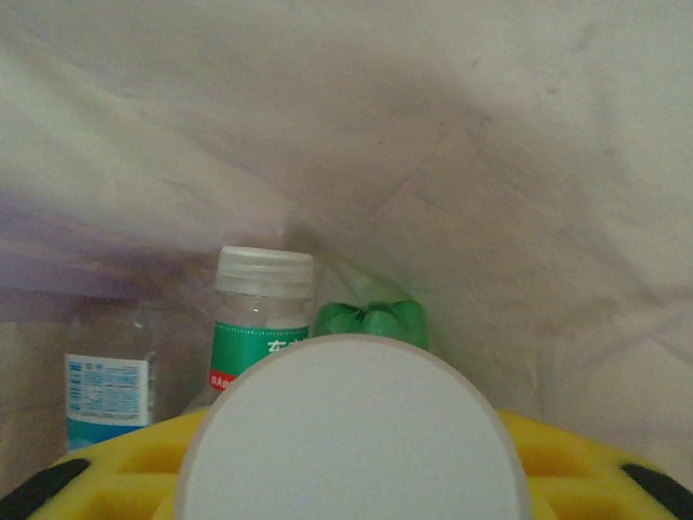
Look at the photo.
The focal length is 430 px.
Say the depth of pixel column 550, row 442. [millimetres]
74
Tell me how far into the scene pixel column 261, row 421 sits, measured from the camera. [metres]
0.060
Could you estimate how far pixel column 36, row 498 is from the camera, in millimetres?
58
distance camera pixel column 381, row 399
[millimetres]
64
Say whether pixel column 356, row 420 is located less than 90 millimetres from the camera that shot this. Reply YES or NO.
YES.
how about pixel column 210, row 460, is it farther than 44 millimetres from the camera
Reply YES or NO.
YES.
